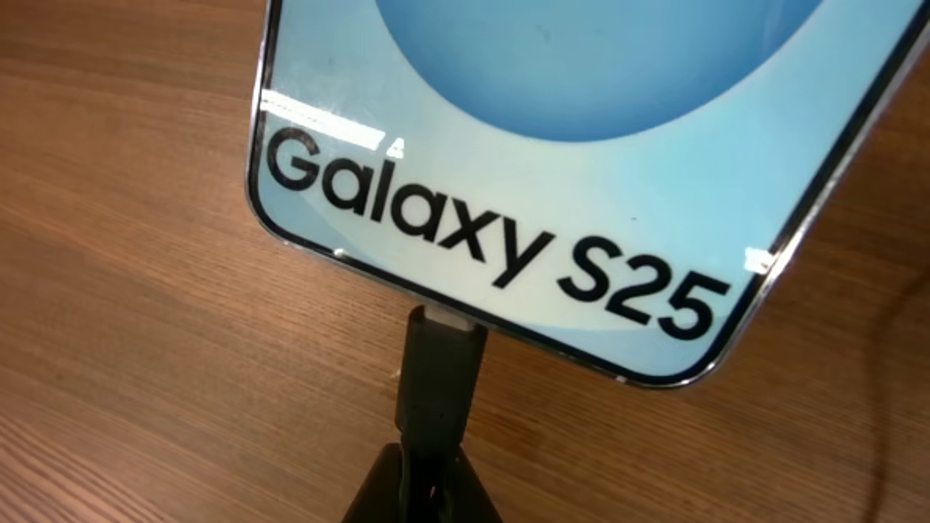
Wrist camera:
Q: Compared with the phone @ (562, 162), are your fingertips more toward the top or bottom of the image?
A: bottom
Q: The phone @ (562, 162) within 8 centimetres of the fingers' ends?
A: yes
